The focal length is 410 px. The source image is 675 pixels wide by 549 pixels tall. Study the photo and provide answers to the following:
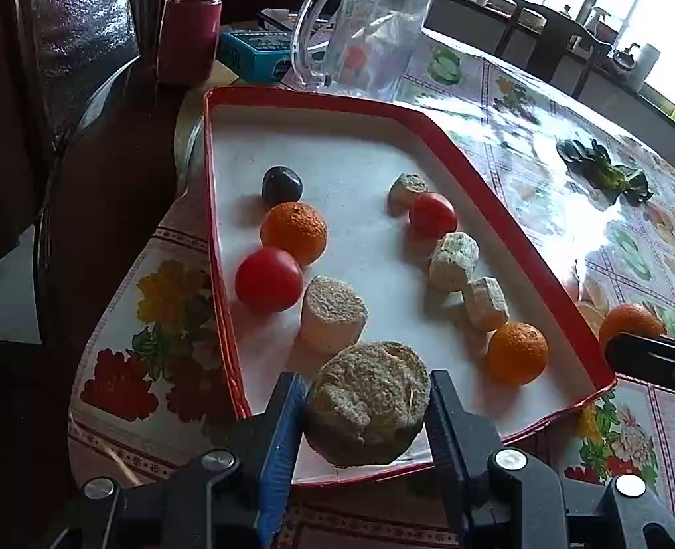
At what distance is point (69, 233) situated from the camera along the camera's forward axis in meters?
0.241

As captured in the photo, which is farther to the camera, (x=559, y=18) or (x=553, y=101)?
(x=559, y=18)

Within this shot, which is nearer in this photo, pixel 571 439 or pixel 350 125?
pixel 571 439

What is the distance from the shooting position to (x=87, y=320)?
20.0 centimetres

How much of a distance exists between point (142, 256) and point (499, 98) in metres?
0.505

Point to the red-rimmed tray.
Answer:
[224, 266]

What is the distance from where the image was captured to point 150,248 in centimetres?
21.7

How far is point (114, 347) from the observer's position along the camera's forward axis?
17.5cm

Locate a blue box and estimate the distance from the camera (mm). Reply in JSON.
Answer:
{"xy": [257, 54], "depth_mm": 367}

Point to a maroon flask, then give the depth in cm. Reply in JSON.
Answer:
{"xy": [191, 30], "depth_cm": 37.3}

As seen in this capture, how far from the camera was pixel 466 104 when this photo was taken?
1.573 ft

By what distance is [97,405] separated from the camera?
15.8cm

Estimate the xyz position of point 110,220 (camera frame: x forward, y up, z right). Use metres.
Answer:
(0.254, 0.037, -0.160)

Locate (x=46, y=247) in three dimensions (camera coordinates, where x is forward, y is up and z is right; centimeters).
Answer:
(23.2, 1.9, -20.2)

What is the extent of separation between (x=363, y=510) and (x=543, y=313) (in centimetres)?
17.5

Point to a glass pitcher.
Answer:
[369, 26]

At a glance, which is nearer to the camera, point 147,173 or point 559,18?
point 147,173

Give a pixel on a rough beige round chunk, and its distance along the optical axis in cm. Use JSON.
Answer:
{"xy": [367, 406], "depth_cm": 10.3}

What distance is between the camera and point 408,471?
134 mm

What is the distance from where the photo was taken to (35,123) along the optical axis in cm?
44.8

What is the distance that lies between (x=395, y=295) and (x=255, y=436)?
0.156m

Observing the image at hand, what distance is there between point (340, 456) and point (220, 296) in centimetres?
8.9

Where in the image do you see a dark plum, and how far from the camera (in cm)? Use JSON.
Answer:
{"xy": [281, 184], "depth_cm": 24.7}
